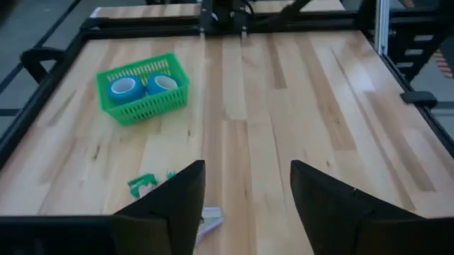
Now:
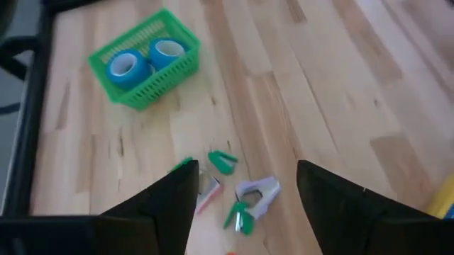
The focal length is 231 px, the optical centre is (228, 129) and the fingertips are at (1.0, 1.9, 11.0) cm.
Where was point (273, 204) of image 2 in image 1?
[212, 233]
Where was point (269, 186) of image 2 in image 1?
[213, 215]
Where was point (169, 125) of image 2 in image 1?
[144, 144]
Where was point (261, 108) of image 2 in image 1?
[227, 148]
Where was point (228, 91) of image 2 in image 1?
[204, 127]
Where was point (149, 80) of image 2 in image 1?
[139, 101]
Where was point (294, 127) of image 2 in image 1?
[251, 169]
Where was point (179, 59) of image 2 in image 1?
[169, 91]
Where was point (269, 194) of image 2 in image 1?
[211, 222]
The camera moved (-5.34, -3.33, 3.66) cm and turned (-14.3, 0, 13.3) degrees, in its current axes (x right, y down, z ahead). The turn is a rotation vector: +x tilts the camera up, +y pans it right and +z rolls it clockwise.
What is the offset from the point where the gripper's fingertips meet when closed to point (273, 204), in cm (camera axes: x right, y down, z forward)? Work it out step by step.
Same point in image 1: (212, 233)
Lens distortion: small
Corrected for the turn = (212, 233) rotated by (14.3, 0, -13.3) degrees = (229, 171)
Disparity in x = 229 - 273 = -44 px
Pixels from centre = 229 - 228 = 1 px
Depth = (focal length * move right - pixels from centre * move ahead) / disparity = (231 * (-5.34) - 1 * 3.66) / (-44) = (-1233.54 - 3.66) / (-44) = -1237.2 / (-44) = 28.1 cm
Right of the camera = (x - centre x) * depth / focal length = (273 - 228) * 28.1 / 231 = 5.5 cm
Down from the camera = (y - centre y) * depth / focal length = (204 - 129) * 28.1 / 231 = 9.1 cm
From the fingertips = (right, down, depth) - fingertips = (5.5, 9.1, 28.1) - (1.0, 1.9, 11.0) = (4.5, 7.2, 17.1) cm
If I closed now, would that point be between the fingertips? no
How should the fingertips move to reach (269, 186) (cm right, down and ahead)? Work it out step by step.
Same point in image 1: (213, 215)
Lens distortion: small
Corrected for the turn = (213, 215) rotated by (14.3, 0, -13.3) degrees = (226, 155)
Disparity in x = 226 - 269 = -43 px
Pixels from centre = 226 - 228 = -2 px
Depth = (focal length * move right - pixels from centre * move ahead) / disparity = (231 * (-5.34) - (-2) * 3.66) / (-43) = (-1233.54 - (-7.32)) / (-43) = -1226.22 / (-43) = 28.5 cm
Right of the camera = (x - centre x) * depth / focal length = (269 - 228) * 28.5 / 231 = 5.1 cm
Down from the camera = (y - centre y) * depth / focal length = (186 - 129) * 28.5 / 231 = 7.0 cm
From the fingertips = (right, down, depth) - fingertips = (5.1, 7.0, 28.5) - (1.0, 1.9, 11.0) = (4.1, 5.1, 17.5) cm
If I closed now, would that point be between the fingertips? no
